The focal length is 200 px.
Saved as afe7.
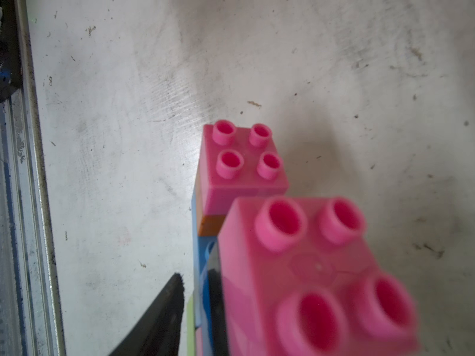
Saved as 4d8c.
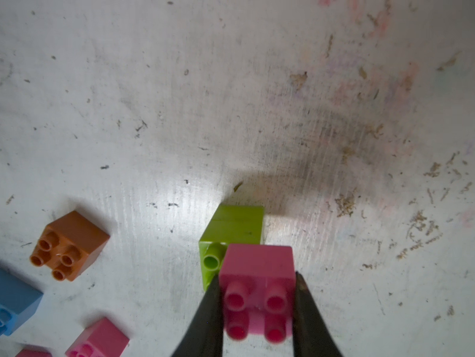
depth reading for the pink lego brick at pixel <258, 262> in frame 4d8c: 8.6 centimeters.
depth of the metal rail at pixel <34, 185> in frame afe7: 22.3 centimeters.
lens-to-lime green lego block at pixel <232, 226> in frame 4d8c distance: 12.0 centimeters.
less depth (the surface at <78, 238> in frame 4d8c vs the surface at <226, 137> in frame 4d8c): The surface at <226, 137> in frame 4d8c.
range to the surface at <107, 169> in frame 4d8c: 14.5 centimeters.
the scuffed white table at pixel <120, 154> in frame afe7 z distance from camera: 17.5 centimeters.
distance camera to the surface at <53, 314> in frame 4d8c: 19.8 centimeters.
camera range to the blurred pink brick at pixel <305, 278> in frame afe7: 4.9 centimeters.
